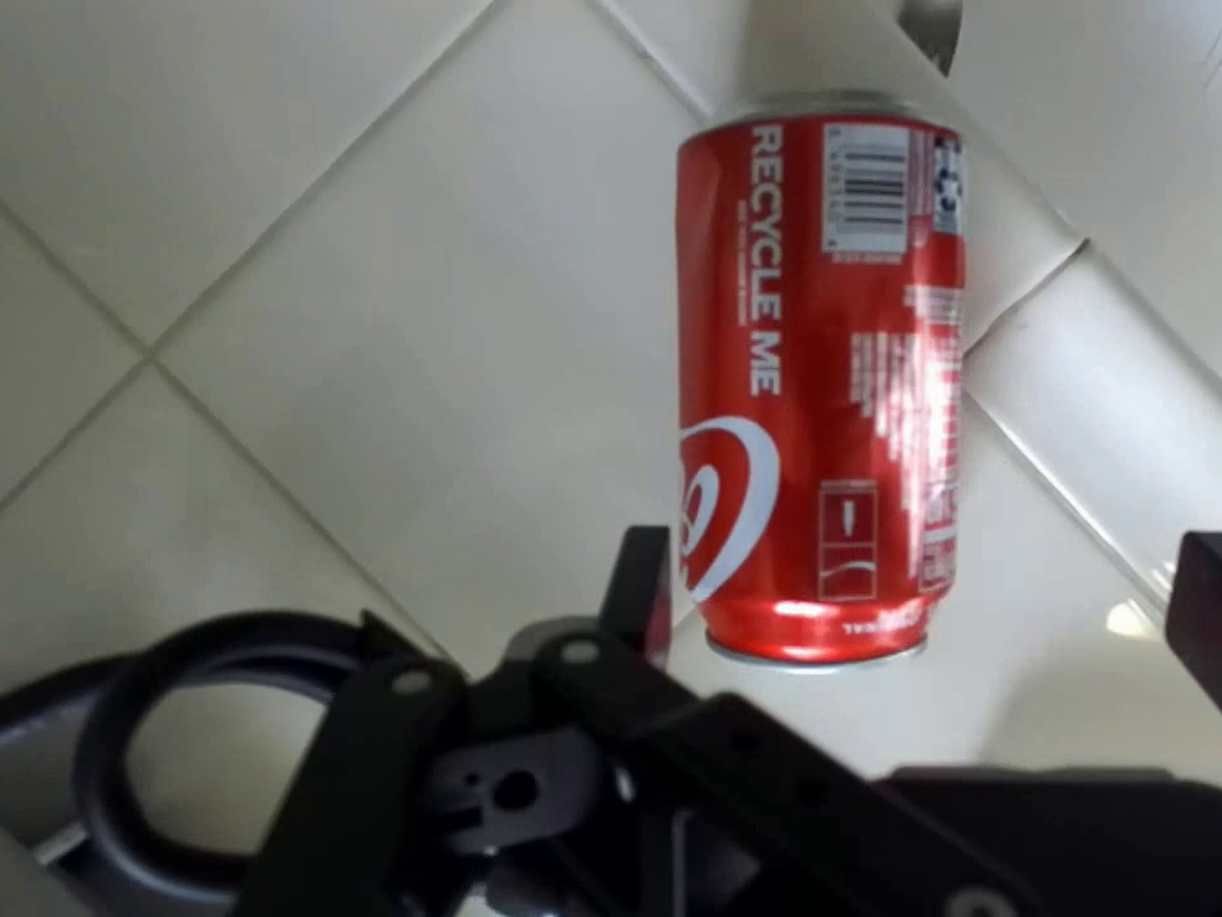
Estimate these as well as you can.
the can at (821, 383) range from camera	19.2 cm
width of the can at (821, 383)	6.2 cm
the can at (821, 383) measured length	11.4 cm
